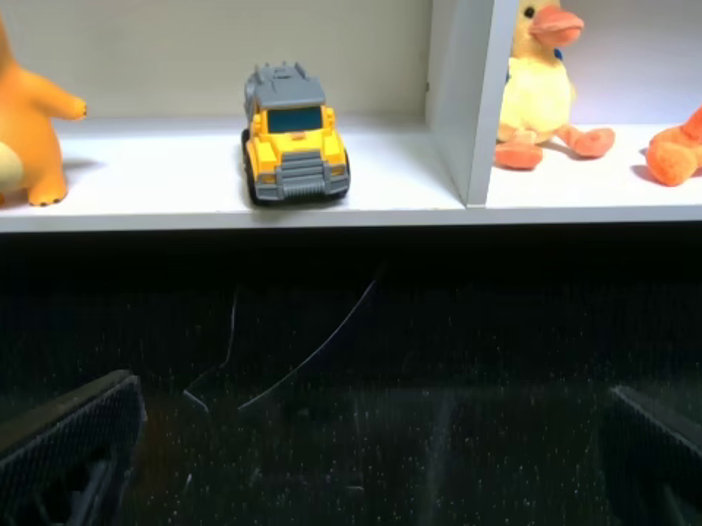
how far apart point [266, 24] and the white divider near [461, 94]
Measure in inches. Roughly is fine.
8 inches

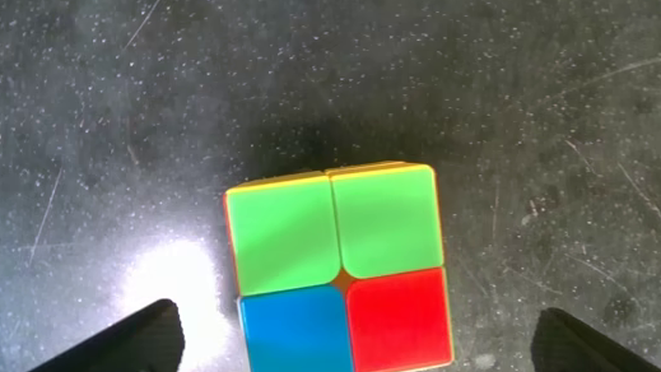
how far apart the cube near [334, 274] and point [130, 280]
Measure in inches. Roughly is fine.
3 inches

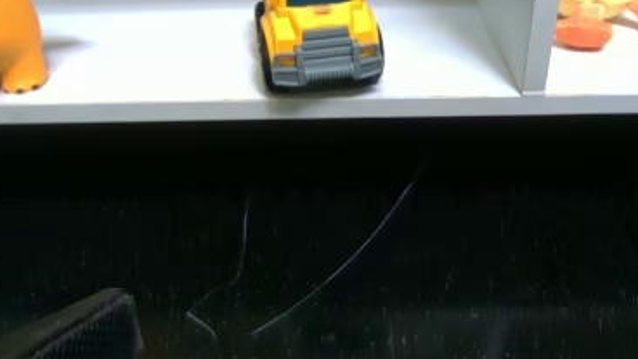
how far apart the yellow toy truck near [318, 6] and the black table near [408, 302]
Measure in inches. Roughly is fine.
6 inches

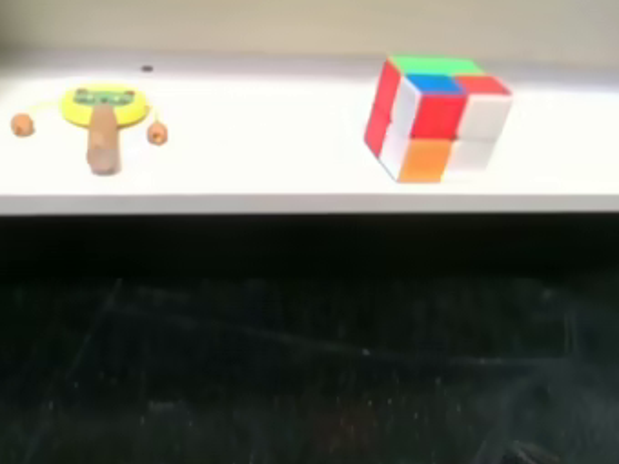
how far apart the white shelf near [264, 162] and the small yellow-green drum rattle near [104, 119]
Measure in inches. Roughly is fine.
4 inches

